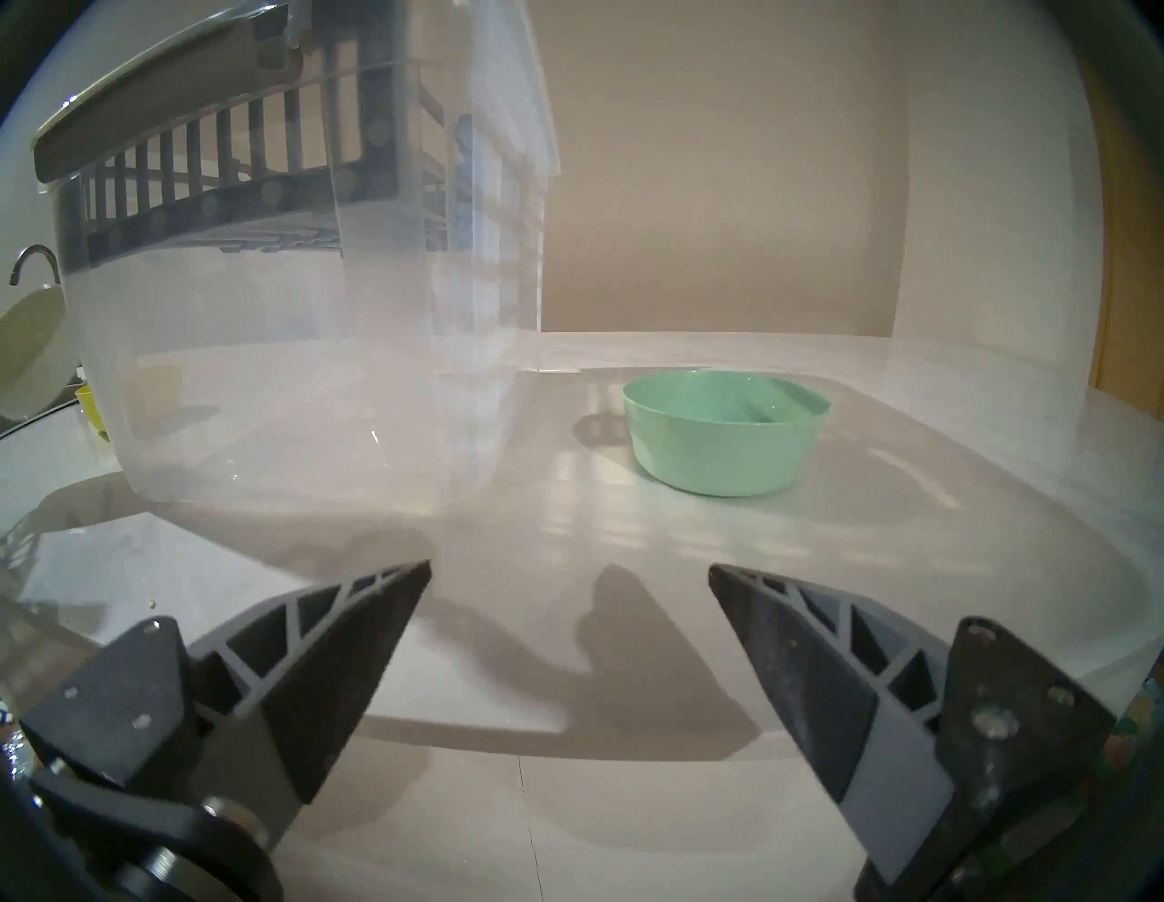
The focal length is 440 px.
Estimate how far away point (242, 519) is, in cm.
21.4
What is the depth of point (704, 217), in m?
1.047
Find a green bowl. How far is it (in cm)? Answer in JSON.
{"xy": [725, 434], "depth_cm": 20.6}
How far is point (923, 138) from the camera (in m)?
0.888
